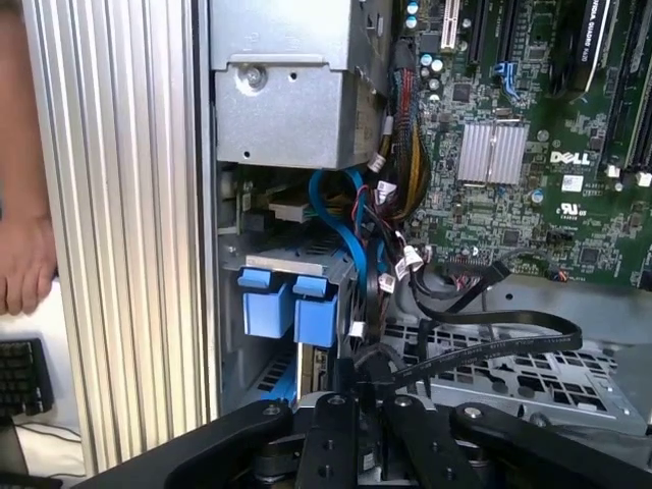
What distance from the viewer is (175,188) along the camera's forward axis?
0.395m

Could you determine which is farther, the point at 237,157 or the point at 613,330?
the point at 613,330

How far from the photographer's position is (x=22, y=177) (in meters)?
0.567

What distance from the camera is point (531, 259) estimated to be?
12.34 inches

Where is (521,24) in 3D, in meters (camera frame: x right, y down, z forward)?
(0.134, -0.155, 0.275)

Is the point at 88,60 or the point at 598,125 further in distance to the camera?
the point at 88,60

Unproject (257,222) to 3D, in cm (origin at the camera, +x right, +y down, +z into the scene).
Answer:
(-4.0, -1.5, 23.1)

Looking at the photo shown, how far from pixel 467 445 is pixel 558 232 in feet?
0.827

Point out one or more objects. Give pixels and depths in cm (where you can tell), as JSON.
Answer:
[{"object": "keyboard", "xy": [20, 378], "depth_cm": 61.9}, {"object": "black flat disk wire", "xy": [499, 345]}, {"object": "blue wire", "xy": [346, 239]}]

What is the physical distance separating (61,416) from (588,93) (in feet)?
2.709

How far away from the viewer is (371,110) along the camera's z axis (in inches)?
10.09

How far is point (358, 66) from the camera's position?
0.631ft

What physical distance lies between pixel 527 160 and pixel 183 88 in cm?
30.1

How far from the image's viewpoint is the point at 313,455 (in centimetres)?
8.4

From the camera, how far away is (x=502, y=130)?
28.8cm

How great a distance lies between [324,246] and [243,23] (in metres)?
0.131

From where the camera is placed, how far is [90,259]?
0.439 meters

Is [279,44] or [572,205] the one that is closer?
[279,44]
